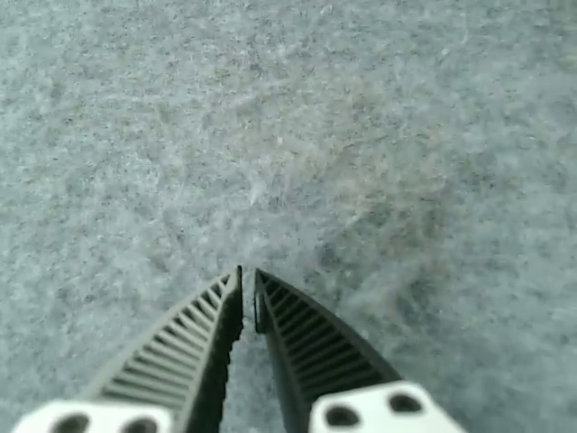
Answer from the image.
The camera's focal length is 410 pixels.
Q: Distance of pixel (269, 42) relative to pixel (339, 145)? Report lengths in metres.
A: around 0.060 m
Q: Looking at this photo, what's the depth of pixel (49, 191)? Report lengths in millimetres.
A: around 165 mm
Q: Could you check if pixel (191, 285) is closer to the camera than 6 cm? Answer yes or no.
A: no
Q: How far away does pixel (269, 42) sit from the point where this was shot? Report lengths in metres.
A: around 0.182 m
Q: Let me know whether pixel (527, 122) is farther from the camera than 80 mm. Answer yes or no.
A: yes
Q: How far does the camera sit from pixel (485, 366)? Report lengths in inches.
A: around 5.4 in
